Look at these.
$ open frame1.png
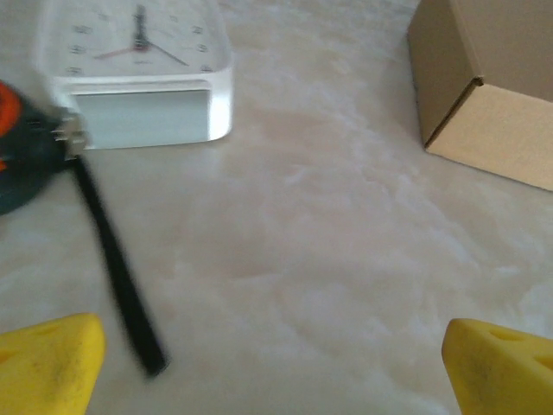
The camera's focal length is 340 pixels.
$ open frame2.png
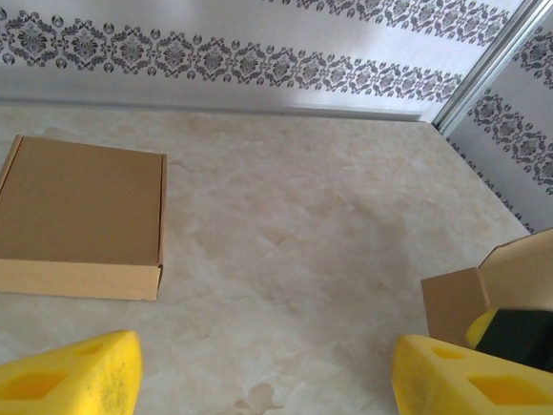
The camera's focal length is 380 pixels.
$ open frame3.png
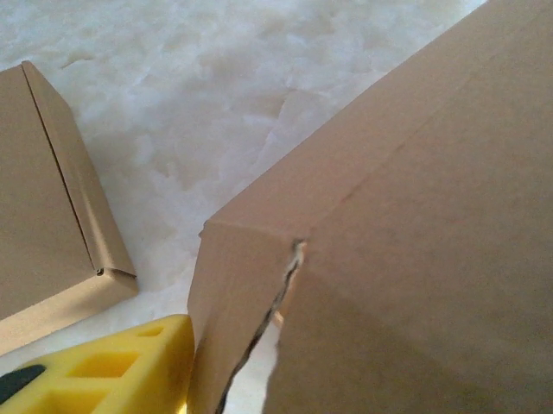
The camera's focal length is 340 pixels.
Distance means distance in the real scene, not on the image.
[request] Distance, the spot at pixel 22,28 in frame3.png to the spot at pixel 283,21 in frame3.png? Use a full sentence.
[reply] The straight-line distance between the spot at pixel 22,28 in frame3.png and the spot at pixel 283,21 in frame3.png is 8.9 in.
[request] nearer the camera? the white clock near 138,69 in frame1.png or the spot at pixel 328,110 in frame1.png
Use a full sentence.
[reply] The white clock near 138,69 in frame1.png and the spot at pixel 328,110 in frame1.png differ in depth, and the closer of them is the white clock near 138,69 in frame1.png.
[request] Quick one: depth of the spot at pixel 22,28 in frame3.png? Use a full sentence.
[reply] The camera is separated from the spot at pixel 22,28 in frame3.png by 11.4 in.
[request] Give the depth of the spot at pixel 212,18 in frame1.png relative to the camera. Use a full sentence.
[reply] Along the camera's viewing axis, the spot at pixel 212,18 in frame1.png is 7.3 in out.
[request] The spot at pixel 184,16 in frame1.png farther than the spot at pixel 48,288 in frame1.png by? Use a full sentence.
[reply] The spot at pixel 184,16 in frame1.png is more remote from the camera than the spot at pixel 48,288 in frame1.png by 2.1 in.
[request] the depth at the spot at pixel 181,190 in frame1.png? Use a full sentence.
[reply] As far as I can tell, the spot at pixel 181,190 in frame1.png is 6.4 in from the camera.
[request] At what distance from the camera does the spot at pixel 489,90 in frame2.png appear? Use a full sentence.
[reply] Measured from the camera, the spot at pixel 489,90 in frame2.png is 31.9 in away.
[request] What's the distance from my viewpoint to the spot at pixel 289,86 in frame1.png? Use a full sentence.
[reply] The depth of the spot at pixel 289,86 in frame1.png is 8.8 in.
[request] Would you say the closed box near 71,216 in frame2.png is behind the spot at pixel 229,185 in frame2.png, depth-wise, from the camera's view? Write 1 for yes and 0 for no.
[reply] 0
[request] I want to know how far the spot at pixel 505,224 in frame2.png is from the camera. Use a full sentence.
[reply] The spot at pixel 505,224 in frame2.png is at a depth of 26.4 in.
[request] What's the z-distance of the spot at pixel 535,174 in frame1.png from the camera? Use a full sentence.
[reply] Looking through the camera, the spot at pixel 535,174 in frame1.png is about 8.0 in away.
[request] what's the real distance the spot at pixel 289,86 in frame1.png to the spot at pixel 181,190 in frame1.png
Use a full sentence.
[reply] The direct distance between the spot at pixel 289,86 in frame1.png and the spot at pixel 181,190 in frame1.png works out to 4.3 in.
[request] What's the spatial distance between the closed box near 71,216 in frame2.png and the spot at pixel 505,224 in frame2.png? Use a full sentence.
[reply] The Euclidean distance from the closed box near 71,216 in frame2.png to the spot at pixel 505,224 in frame2.png measures 26.9 in.
